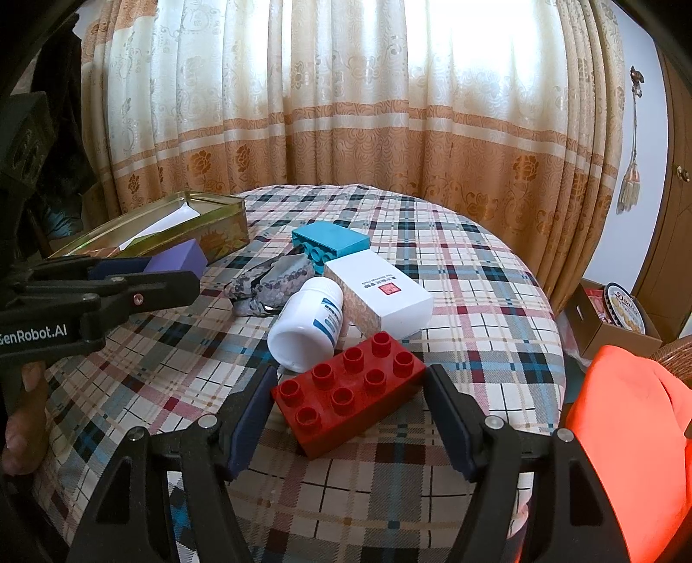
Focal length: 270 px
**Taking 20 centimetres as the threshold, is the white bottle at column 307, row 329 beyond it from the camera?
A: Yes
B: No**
B

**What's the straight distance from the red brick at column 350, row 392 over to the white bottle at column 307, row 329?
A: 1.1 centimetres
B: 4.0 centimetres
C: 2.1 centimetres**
B

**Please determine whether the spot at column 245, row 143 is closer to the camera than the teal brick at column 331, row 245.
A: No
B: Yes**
A

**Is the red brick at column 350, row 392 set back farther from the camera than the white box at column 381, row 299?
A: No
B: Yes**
A

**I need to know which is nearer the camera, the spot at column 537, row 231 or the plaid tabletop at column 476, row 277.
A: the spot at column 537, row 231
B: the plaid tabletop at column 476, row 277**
B

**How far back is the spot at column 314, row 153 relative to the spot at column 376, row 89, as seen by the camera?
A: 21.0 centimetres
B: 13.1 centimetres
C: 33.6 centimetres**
B

